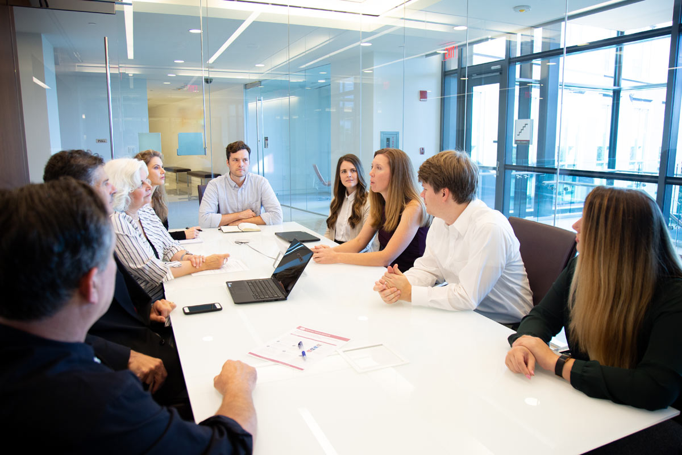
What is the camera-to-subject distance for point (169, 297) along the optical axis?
218 centimetres

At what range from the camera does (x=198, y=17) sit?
18.3ft

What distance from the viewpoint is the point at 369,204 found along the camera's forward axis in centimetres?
358

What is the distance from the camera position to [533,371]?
1.37 m

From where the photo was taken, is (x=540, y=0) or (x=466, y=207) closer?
(x=466, y=207)

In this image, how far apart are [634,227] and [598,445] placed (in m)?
0.60

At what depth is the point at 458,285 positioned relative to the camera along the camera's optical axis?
77.7 inches

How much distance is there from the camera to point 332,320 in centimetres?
186

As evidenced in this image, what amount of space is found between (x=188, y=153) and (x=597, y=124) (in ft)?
15.2

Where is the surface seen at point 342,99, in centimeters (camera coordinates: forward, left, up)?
(688, -3, 187)

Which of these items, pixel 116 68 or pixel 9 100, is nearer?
pixel 9 100

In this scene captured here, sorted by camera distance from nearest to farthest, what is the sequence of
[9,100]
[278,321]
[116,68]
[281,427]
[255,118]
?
[281,427]
[278,321]
[9,100]
[116,68]
[255,118]

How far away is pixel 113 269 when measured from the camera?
2.89 feet

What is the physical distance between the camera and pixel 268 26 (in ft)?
19.6

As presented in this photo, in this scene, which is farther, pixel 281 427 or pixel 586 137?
pixel 586 137

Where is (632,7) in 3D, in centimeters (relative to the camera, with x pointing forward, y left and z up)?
(386, -239, 180)

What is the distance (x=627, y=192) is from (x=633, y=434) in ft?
2.43

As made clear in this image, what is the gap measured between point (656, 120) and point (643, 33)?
72cm

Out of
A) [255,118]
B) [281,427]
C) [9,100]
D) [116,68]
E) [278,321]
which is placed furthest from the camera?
[255,118]

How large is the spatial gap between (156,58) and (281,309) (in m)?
4.87

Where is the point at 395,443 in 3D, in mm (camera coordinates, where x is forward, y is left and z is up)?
(1086, -125, -498)

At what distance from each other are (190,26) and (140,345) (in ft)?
15.7

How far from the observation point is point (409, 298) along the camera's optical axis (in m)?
1.98
